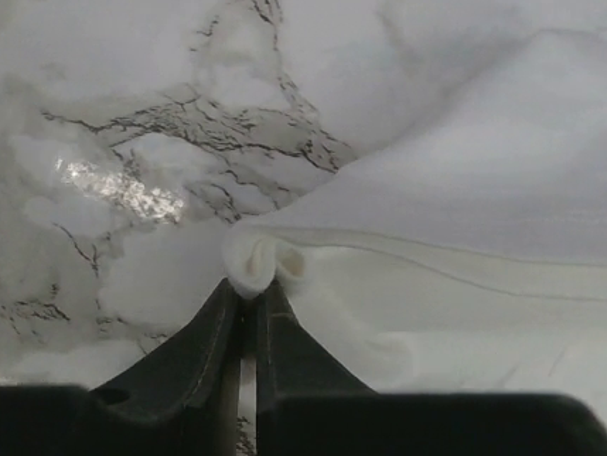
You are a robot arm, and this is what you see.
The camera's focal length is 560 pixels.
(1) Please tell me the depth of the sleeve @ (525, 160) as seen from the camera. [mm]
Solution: Roughly 190 millimeters
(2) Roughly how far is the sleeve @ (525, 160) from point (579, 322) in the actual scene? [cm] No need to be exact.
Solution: Roughly 6 centimeters
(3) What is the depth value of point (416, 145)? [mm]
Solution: Roughly 186 millimeters
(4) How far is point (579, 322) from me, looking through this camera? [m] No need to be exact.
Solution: Roughly 0.19 meters
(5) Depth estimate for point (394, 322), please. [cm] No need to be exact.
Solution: Roughly 19 centimeters
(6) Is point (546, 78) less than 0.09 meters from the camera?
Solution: No
